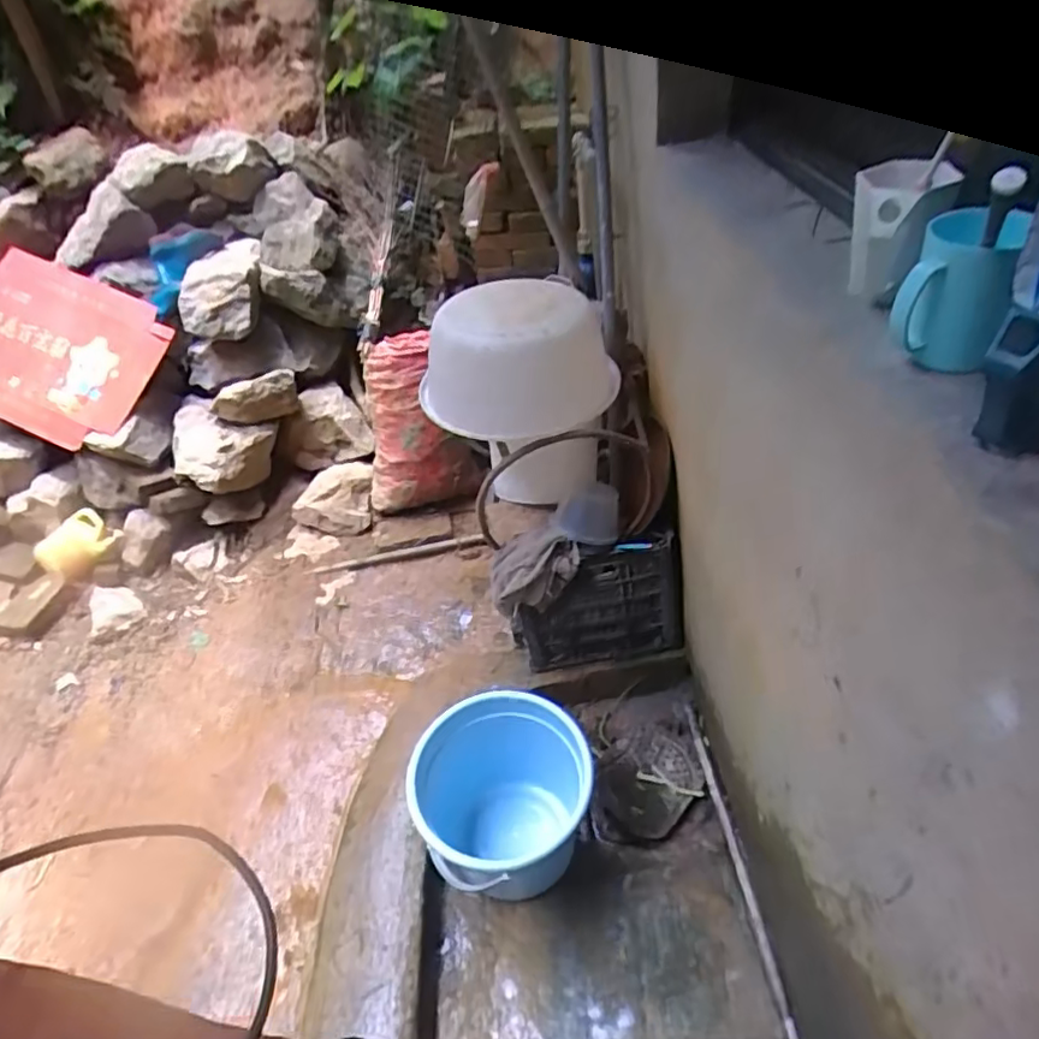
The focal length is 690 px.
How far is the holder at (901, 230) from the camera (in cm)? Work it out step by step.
Edges: (873, 165), (873, 302)
Physical size ≈ 12.5 cm
Size in pixels = 302 - 165 = 137 px
Distance from the camera = focal length · physical size / size in pixels = 690 · 12.5 / 137 = 63.0 cm
